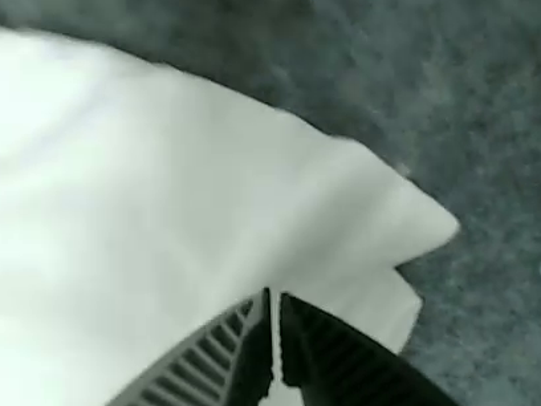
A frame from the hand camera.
Question: Camera distance of the white shirt at pixel (66, 183)?
Answer: 17.3 cm.

Question: Can you tell how far the spot at (422, 88) is from the camera?
Answer: Roughly 14.5 cm.

Question: Depth order question: does the spot at (447, 169) come after the spot at (24, 366) going away from the camera? (Y/N)
Answer: N.

